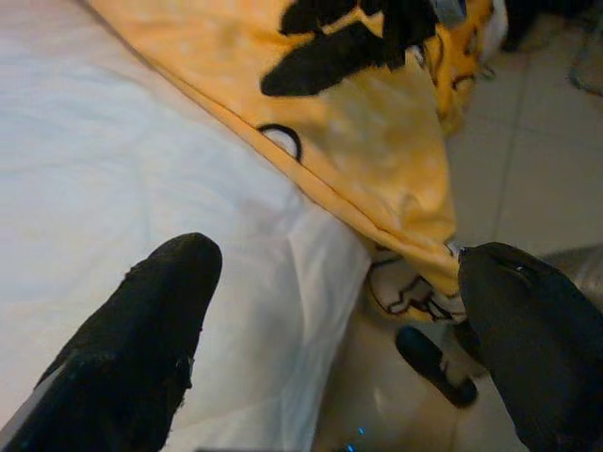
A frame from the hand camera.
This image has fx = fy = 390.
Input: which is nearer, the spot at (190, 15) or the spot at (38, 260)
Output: the spot at (38, 260)
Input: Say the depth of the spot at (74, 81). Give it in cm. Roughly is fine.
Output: 34 cm
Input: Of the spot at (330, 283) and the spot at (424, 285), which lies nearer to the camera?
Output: the spot at (330, 283)
